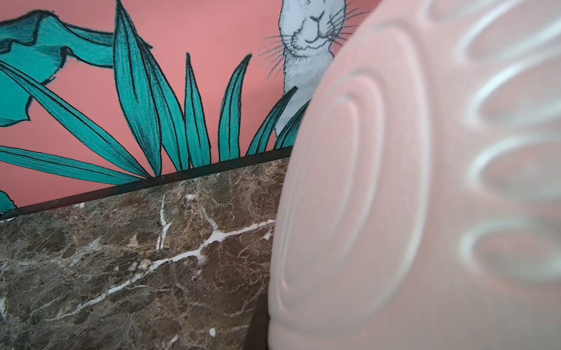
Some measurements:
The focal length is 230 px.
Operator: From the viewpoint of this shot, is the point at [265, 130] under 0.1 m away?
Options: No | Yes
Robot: No
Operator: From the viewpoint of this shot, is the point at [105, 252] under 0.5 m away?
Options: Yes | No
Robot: Yes
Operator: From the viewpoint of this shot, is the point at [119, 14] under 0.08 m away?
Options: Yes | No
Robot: No
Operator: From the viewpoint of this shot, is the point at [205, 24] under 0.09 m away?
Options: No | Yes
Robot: No
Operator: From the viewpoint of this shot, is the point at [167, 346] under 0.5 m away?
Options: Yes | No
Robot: Yes
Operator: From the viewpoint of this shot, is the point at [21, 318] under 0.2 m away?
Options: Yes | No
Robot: No
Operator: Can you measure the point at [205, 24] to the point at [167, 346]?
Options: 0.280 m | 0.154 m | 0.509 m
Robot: 0.280 m
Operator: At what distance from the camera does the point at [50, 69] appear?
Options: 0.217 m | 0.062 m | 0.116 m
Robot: 0.217 m
